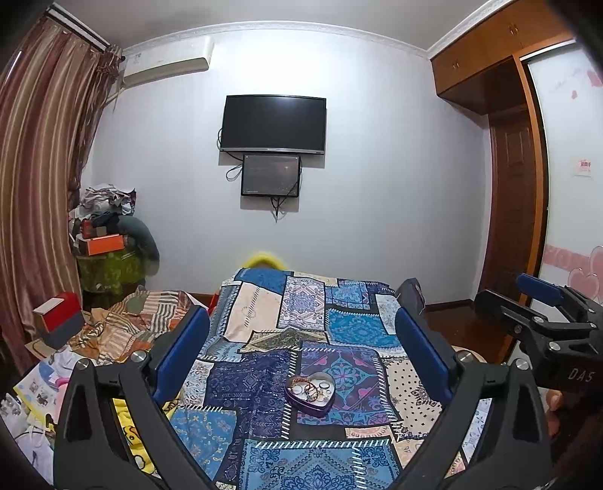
The photo places the spot at pixel (x=270, y=256) at a depth of 169 centimeters.
Relative to the camera, the spot at pixel (x=492, y=271) sits at a depth of 165 centimeters.
The z-distance from the camera to the spot at pixel (x=191, y=178) is 152 centimeters.
The 3D distance between the spot at pixel (x=162, y=294) and the spot at pixel (x=492, y=271) comes to 262 centimeters.
The photo places the spot at pixel (x=285, y=45) at a depth of 137 centimeters.
The actual distance between the spot at pixel (x=317, y=258) and the spot at pixel (x=270, y=256) is close to 34 centimeters.
Seen from the camera, of the spot at pixel (x=162, y=294) and the spot at pixel (x=317, y=258) the further one is the spot at pixel (x=317, y=258).
